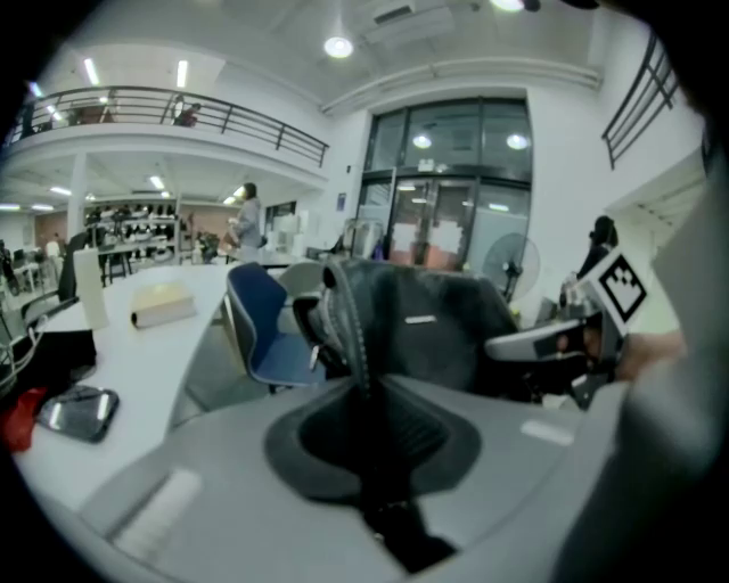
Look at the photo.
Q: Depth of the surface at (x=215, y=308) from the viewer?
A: 41 cm.
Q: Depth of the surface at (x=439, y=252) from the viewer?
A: 299 cm.
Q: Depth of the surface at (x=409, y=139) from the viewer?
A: 301 cm.
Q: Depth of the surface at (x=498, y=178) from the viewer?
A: 213 cm.
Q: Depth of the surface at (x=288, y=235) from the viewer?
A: 447 cm.
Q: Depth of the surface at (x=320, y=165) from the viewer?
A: 403 cm.
